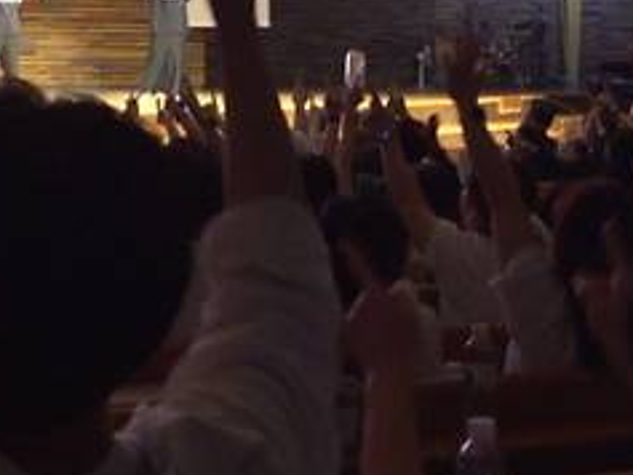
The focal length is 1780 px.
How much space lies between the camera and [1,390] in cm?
113

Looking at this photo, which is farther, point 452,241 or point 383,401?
point 452,241

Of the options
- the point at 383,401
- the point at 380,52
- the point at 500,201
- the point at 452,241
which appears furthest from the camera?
the point at 380,52

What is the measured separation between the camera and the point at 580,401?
143 inches

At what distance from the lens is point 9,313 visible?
112 cm

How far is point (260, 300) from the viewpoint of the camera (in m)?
1.27

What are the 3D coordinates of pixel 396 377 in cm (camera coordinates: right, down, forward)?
(7, 11, 146)

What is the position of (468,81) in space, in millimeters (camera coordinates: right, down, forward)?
(280, -288, 3278)

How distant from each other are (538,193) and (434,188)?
370mm

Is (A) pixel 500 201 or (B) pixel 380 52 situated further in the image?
(B) pixel 380 52

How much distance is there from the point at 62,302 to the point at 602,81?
15926 millimetres

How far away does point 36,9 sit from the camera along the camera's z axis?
16.3m

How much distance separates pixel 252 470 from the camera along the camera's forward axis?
3.96 feet

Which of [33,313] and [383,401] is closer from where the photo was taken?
[33,313]

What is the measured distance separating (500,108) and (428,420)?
1271cm

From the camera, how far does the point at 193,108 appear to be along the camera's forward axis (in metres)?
6.12

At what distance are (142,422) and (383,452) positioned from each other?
31 centimetres

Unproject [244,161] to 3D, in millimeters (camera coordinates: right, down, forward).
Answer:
(-54, -56, 1318)

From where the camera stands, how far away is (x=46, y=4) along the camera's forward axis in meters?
16.4

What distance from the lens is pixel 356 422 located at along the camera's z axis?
3.06 metres

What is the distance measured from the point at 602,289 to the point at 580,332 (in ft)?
4.76

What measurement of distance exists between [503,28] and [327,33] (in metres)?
2.14

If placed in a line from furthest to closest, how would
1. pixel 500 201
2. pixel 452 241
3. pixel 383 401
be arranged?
pixel 452 241 → pixel 500 201 → pixel 383 401
